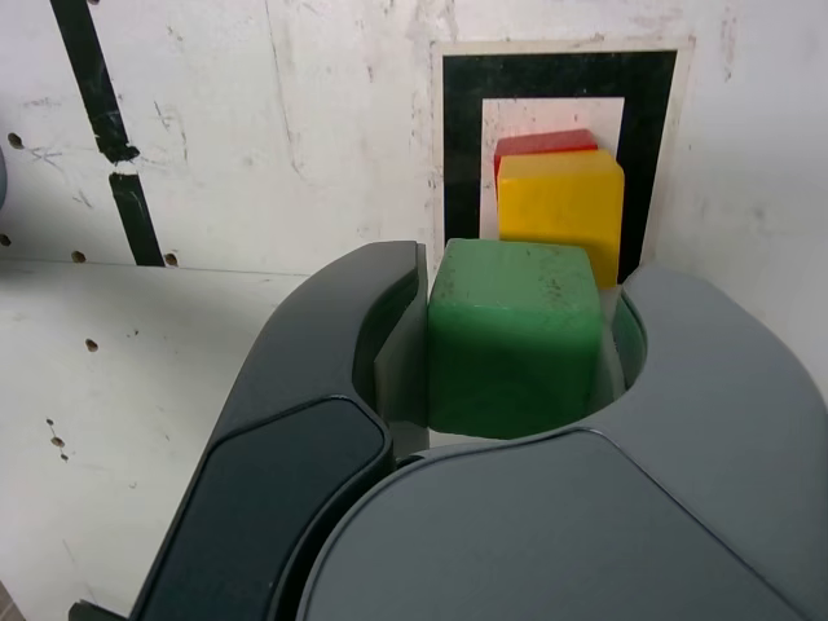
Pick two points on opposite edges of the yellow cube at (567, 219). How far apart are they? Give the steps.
Physical size: about 3.8 cm
Edges: (498, 219), (621, 219)
Size in pixels = 621 - 498 = 123 px
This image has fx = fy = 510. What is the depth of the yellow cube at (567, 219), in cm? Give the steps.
Depth = focal length * physical size / size in pixels = 510 * 3.8 / 123 = 15.8 cm
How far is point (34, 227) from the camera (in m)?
0.307
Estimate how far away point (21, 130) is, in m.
0.278
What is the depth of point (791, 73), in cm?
19.9
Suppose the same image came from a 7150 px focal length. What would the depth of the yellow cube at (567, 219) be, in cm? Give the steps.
Depth = focal length * physical size / size in pixels = 7150 * 3.8 / 123 = 220.9 cm
